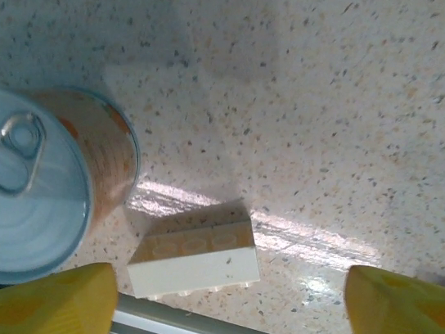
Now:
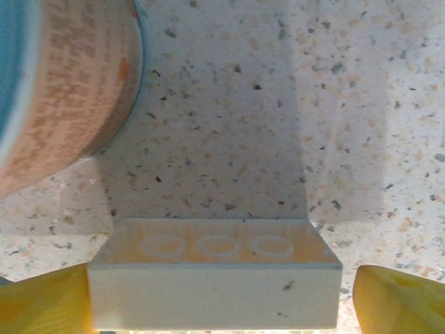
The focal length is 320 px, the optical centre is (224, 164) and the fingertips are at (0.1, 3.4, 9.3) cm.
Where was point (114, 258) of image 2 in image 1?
[139, 259]
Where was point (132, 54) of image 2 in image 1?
[128, 154]
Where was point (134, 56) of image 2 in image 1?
[130, 154]
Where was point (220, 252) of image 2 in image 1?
[195, 248]
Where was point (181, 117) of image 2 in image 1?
[164, 175]
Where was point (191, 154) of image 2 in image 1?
[174, 195]
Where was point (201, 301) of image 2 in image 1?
[186, 275]
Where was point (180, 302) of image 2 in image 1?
[175, 277]
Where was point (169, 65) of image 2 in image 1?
[151, 149]
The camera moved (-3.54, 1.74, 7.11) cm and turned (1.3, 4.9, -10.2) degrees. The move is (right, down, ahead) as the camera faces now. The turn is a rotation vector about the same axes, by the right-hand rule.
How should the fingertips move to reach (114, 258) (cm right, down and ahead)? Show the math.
Same point in image 1: (139, 259)
Lens distortion: small
Corrected for the turn = (139, 259) rotated by (-1.3, -4.9, 10.2) degrees = (91, 250)
Shift in x = 91 - 114 = -23 px
Pixels from centre = 91 - 224 = -133 px
Depth = (focal length × move right - pixels from centre × move ahead) / shift = (320 × (-3.54) - (-133) × 7.11) / (-23) = (-1132.8 - (-945.63)) / (-23) = -187.17 / (-23) = 8.1 cm
Right of the camera = (x - centre x) × depth / focal length = (114 - 224) × 8.1 / 320 = -2.8 cm
Down from the camera = (y - centre y) × depth / focal length = (258 - 164) × 8.1 / 320 = 2.4 cm
Offset = (right, down, depth) - fingertips = (-2.8, 2.4, 8.1) - (0.1, 3.4, 9.3) = (-2.9, -1.0, -1.2) cm
Is that point where the fingertips would close? maybe
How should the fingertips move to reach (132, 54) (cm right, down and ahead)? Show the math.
Same point in image 1: (128, 154)
Lens distortion: small
Corrected for the turn = (128, 154) rotated by (-1.3, -4.9, 10.2) degrees = (100, 141)
Shift in y = 141 - 54 = 87 px
Pixels from centre = 141 - 164 = -23 px
Depth = (focal length × move down - pixels from centre × move ahead) / shift = (320 × 1.74 - (-23) × 7.11) / 87 = (556.8 - (-163.53)) / 87 = 720.33 / 87 = 8.3 cm
Right of the camera = (x - centre x) × depth / focal length = (132 - 224) × 8.3 / 320 = -2.4 cm
Down from the camera = (y - centre y) × depth / focal length = (54 - 164) × 8.3 / 320 = -2.9 cm
Offset = (right, down, depth) - fingertips = (-2.4, -2.9, 8.3) - (0.1, 3.4, 9.3) = (-2.5, -6.3, -1.0) cm
Is that point where the fingertips would close? no
